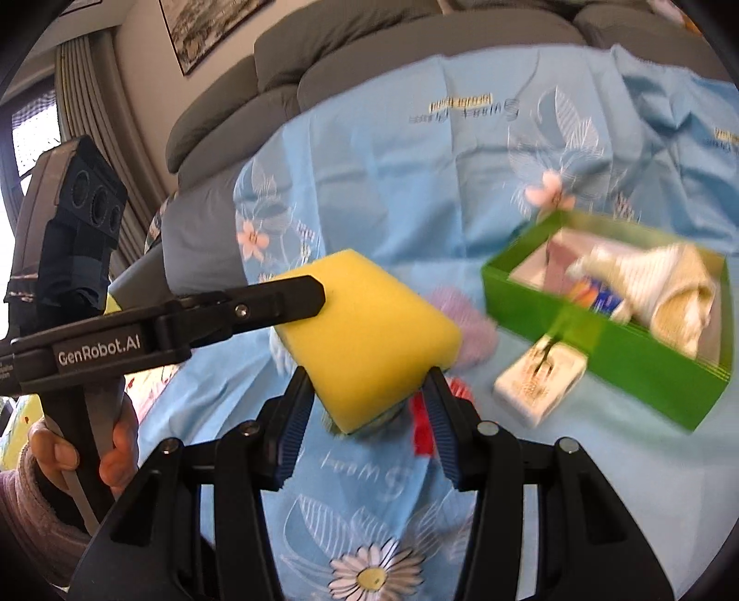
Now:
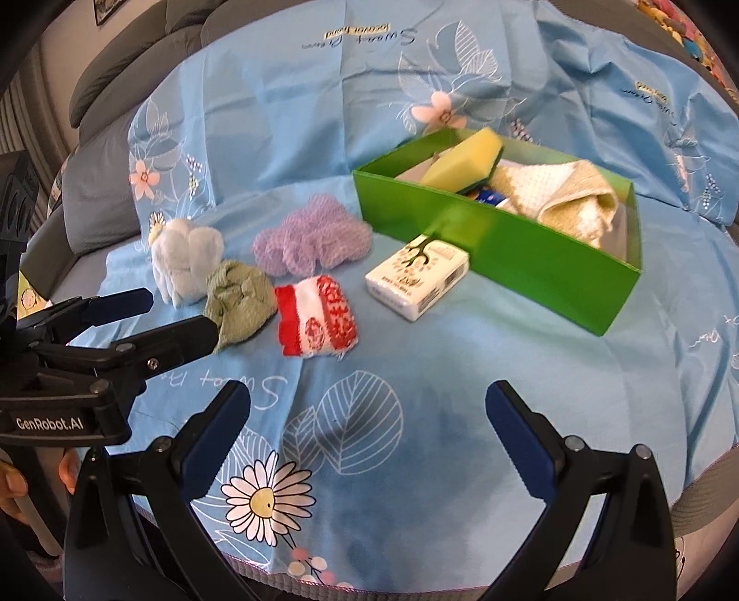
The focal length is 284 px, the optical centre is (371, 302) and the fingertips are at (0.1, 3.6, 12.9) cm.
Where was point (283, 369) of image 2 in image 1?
[410, 462]
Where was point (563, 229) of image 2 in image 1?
[667, 335]
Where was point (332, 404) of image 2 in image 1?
[455, 502]
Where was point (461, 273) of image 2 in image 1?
[579, 377]
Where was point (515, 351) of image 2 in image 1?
[619, 455]
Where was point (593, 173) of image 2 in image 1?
[694, 259]
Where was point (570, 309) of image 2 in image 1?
[668, 410]
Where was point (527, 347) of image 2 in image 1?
[628, 451]
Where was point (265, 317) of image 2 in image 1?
[395, 411]
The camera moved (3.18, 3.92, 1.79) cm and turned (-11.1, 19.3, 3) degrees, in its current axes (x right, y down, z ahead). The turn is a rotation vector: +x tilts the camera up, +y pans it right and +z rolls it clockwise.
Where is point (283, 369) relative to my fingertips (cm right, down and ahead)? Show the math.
In image 1: (410, 462)
Lens distortion: too large to triangulate
Depth by eye ≈ 20.8 cm
Right of the camera ≈ -6.7 cm
Down from the camera ≈ 5.2 cm
Offset = (right, down, depth) - fingertips = (-6.7, 5.2, 20.8) - (0.1, 3.6, 12.9) = (-6.8, 1.6, 7.9) cm
Between the fingers? no
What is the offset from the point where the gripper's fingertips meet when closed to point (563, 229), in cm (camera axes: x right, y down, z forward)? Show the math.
In image 1: (667, 335)
Lens distortion: too large to triangulate
Depth by eye ≈ 17.1 cm
Right of the camera ≈ 14.3 cm
Down from the camera ≈ -5.4 cm
Offset = (right, down, depth) - fingertips = (14.3, -5.4, 17.1) - (0.1, 3.6, 12.9) = (14.2, -9.0, 4.2) cm
Between the fingers? no
